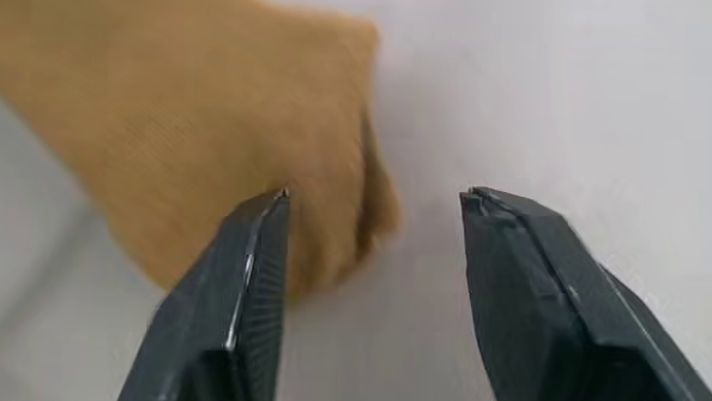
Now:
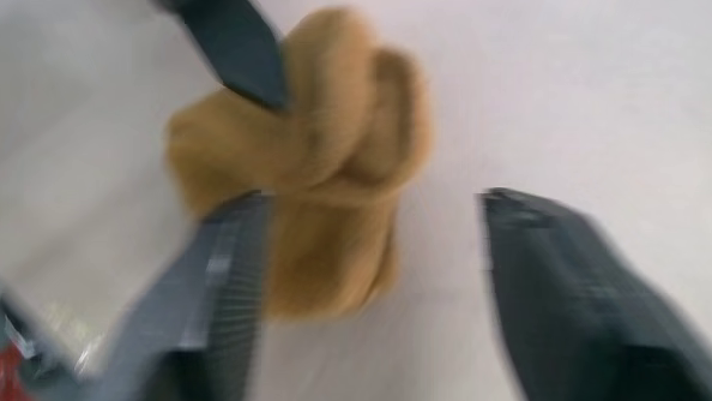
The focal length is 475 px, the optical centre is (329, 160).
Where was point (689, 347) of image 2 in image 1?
on the gripper
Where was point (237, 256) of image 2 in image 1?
on the gripper
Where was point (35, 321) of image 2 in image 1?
out of view
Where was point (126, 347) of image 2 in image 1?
on the gripper
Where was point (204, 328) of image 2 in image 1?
on the gripper
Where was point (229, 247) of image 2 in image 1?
on the gripper
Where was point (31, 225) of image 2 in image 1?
out of view
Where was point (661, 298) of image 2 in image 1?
on the gripper
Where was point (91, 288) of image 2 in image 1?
out of view
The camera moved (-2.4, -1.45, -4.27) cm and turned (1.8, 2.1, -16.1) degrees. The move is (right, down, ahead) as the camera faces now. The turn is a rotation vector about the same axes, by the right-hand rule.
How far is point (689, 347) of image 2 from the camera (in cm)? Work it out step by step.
In image 1: it moves with the camera, so can't triangulate
Depth: about 6.0 cm
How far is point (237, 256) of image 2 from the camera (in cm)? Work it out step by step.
In image 1: it moves with the camera, so can't triangulate
Depth: about 7.3 cm
